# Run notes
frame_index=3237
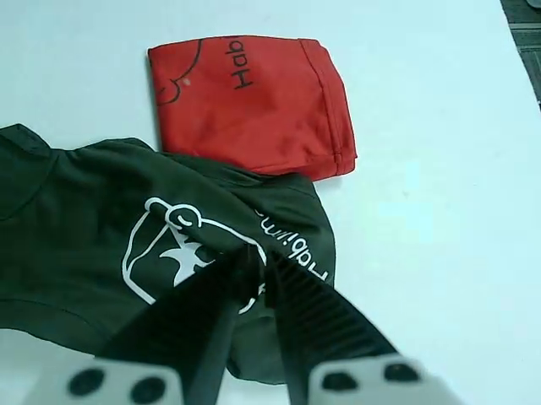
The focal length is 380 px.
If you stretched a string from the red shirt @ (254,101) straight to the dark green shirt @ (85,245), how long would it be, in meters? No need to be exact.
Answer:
0.18 m
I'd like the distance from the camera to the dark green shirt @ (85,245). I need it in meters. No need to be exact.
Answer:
0.30 m
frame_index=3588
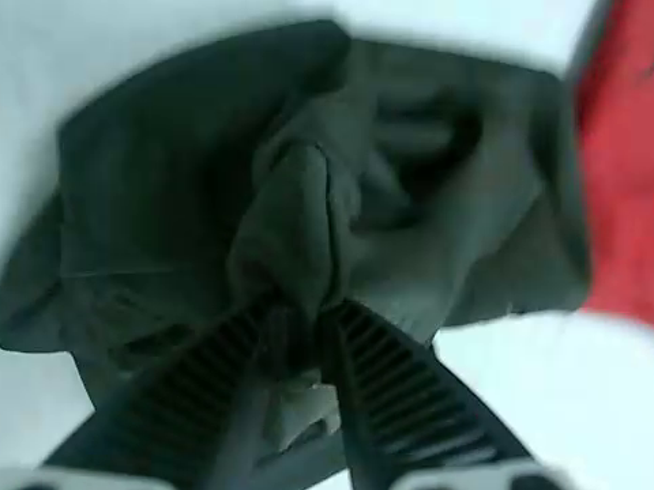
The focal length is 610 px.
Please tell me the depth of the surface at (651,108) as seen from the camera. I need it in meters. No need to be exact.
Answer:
0.23 m
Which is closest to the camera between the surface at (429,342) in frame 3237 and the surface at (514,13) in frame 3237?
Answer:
The surface at (429,342) in frame 3237
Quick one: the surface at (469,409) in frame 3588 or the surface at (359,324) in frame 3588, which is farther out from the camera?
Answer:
The surface at (359,324) in frame 3588
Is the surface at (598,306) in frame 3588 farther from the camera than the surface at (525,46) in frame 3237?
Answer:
No
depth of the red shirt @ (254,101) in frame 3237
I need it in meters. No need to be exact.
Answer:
0.33 m
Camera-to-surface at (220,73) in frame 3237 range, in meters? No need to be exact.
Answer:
0.33 m
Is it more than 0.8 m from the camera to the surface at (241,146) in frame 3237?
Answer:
No
